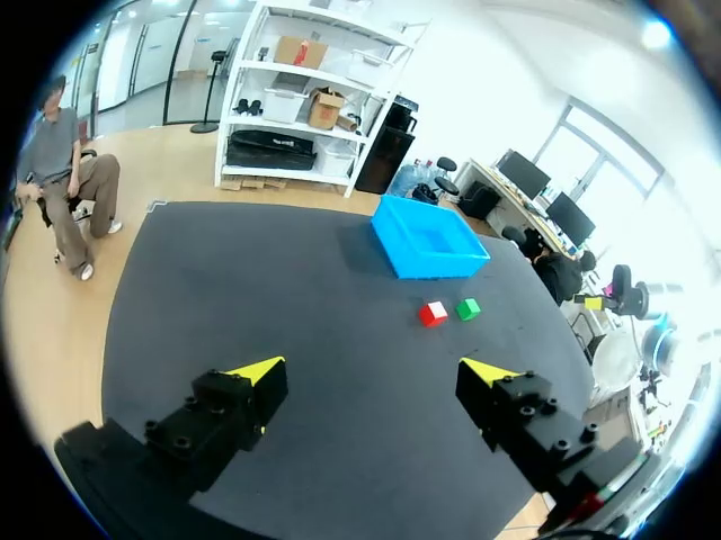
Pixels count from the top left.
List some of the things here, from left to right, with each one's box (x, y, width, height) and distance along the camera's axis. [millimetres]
1. cardboard box: [220, 176, 22, 15], 1427 mm
2. white metal shelf: [221, 112, 147, 31], 1083 mm
3. white metal shelf: [222, 164, 128, 23], 1715 mm
4. black bag: [226, 130, 89, 40], 1371 mm
5. cardboard box: [242, 177, 23, 12], 1532 mm
6. cardboard box: [309, 87, 36, 42], 1201 mm
7. blue plastic bin: [371, 196, 119, 83], 529 mm
8. water bottle: [386, 160, 34, 37], 2197 mm
9. black office chair: [411, 156, 49, 49], 2077 mm
10. red cube: [419, 302, 29, 25], 357 mm
11. water bottle: [419, 160, 18, 29], 2280 mm
12. green cube: [456, 298, 25, 23], 405 mm
13. black computer monitor: [498, 151, 52, 48], 2138 mm

